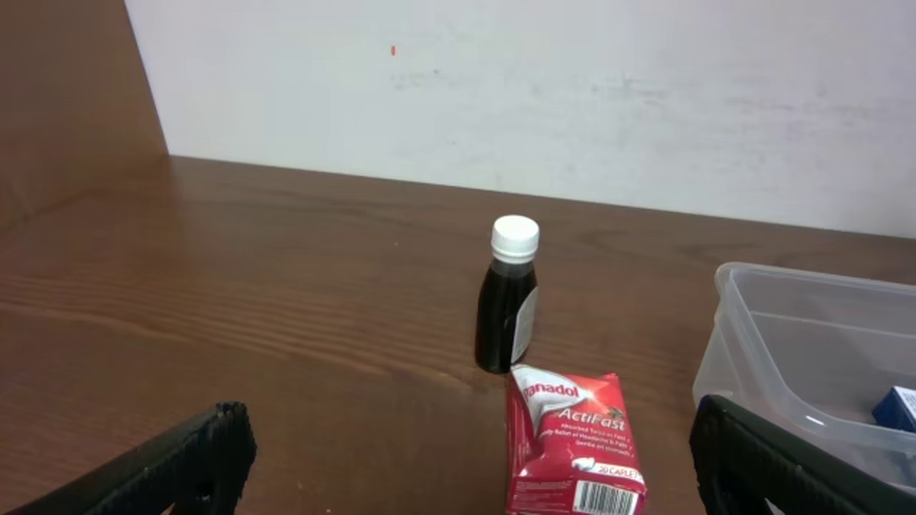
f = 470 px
Q1. For my lab report, what is the width of the white cap at (517,231)?
A1. roughly 2.8 cm

Q2. What's the actual width across the bottle at (507,302)?
A2. roughly 3.7 cm

Q3. How far is the packet at (574,464) located from the white cap at (517,231)?
A3. roughly 13.8 cm

Q4. What depth would a depth sensor at the camera report for the packet at (574,464)?
A4. roughly 23.7 cm

